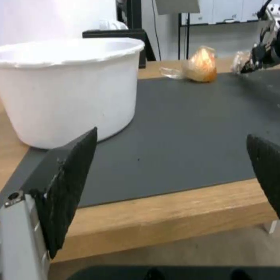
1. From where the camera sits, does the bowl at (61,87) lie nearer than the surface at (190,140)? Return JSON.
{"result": true}
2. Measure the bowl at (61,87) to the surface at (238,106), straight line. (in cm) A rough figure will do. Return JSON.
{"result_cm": 30}
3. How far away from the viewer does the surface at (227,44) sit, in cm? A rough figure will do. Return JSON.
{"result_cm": 296}
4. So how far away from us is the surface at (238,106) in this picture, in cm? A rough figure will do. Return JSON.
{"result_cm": 35}
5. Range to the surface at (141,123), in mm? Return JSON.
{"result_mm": 316}
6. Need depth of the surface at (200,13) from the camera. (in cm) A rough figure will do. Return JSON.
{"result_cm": 264}
